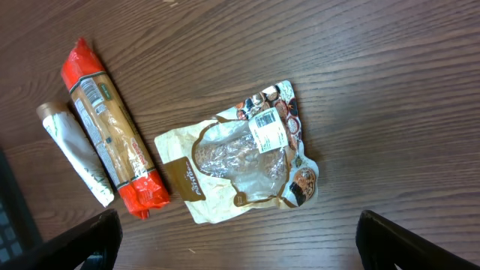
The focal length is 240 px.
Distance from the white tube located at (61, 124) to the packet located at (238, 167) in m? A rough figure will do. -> Around 0.34 m
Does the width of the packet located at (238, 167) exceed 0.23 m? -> No
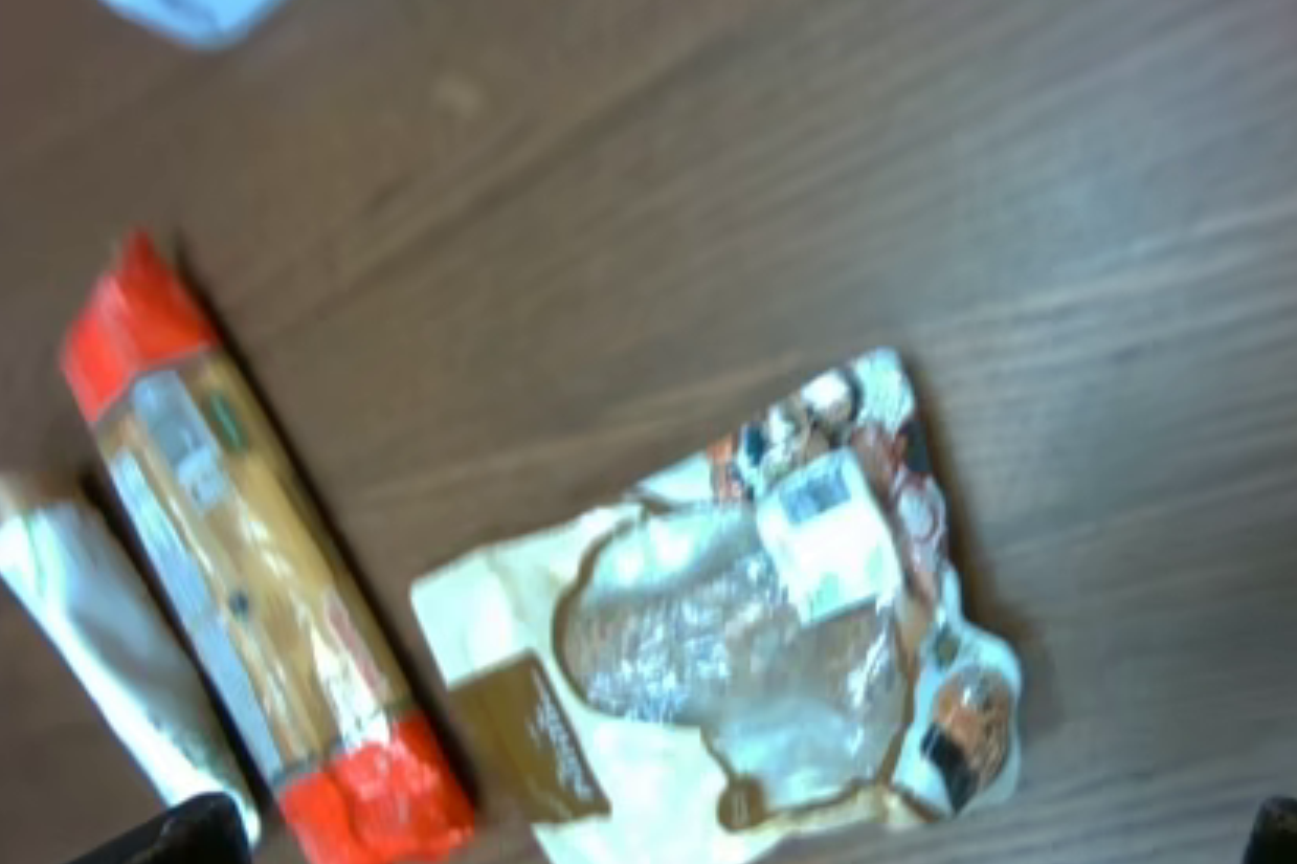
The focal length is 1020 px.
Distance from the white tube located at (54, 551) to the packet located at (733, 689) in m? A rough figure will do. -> Around 0.34 m
